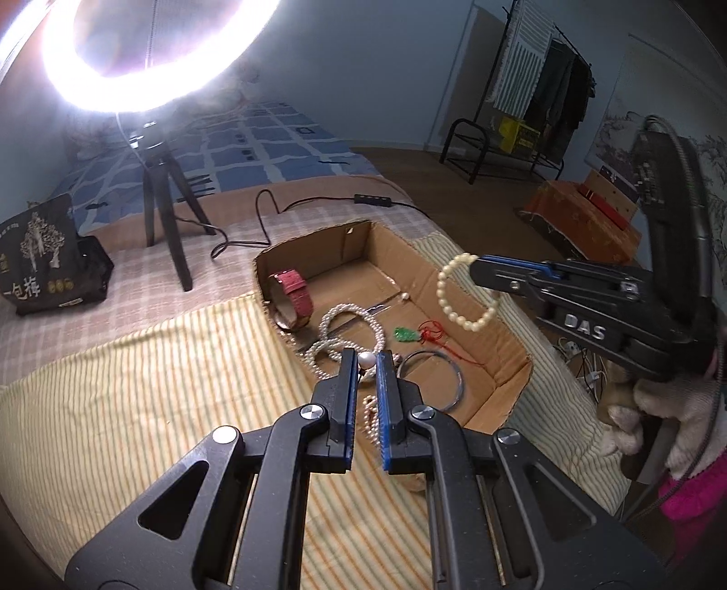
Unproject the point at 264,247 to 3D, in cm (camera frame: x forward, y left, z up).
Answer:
(36.6, 13.8, 5.4)

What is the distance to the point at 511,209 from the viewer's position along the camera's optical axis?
60.04 inches

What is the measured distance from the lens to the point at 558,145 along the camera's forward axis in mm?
1743

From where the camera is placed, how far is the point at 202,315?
0.865 ft

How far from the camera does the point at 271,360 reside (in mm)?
253

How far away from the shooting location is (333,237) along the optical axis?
12.71 inches

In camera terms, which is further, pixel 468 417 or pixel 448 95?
pixel 448 95

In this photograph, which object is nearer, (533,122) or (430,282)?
(430,282)

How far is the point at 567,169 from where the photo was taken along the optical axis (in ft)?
7.448

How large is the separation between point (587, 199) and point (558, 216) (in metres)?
0.358

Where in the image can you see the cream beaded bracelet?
(464, 291)

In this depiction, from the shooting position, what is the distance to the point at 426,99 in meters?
1.615

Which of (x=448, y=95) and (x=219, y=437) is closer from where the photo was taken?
(x=219, y=437)

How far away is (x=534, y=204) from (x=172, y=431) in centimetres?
174.5

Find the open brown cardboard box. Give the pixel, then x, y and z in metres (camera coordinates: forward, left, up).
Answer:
[429, 281], at (0.310, -0.073, 0.006)

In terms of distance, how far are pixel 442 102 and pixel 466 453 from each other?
2.196 m

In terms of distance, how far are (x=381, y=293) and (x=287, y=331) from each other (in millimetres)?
122

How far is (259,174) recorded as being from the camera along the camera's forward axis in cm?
54.5

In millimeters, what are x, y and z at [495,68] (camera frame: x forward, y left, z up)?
(1212, -826, 1376)
